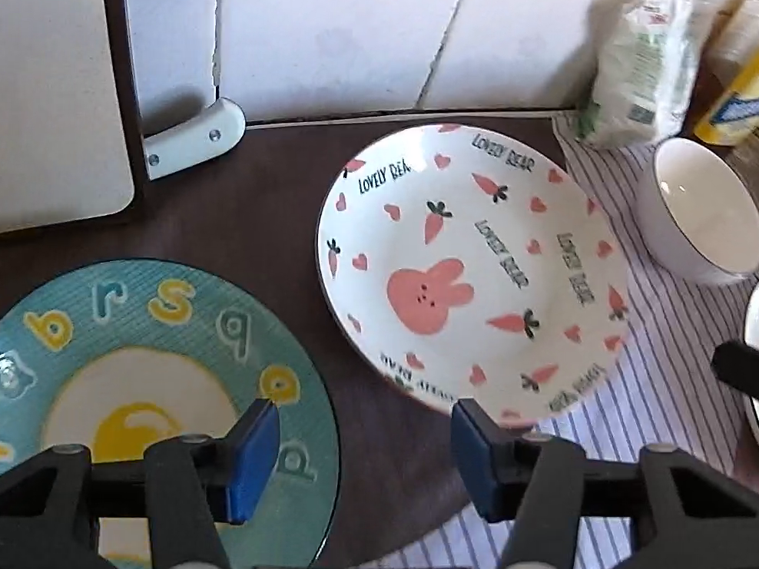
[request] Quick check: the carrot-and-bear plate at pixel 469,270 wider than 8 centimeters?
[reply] yes
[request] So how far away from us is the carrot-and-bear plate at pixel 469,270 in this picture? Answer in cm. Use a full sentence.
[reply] The carrot-and-bear plate at pixel 469,270 appears at a camera distance of 35.0 centimeters.
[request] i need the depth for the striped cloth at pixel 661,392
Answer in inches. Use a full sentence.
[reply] Measured from the camera, the striped cloth at pixel 661,392 is 13.8 inches away.
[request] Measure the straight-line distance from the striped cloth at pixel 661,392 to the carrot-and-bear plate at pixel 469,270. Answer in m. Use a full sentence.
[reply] As the crow flies, the striped cloth at pixel 661,392 to the carrot-and-bear plate at pixel 469,270 is 0.162 meters.
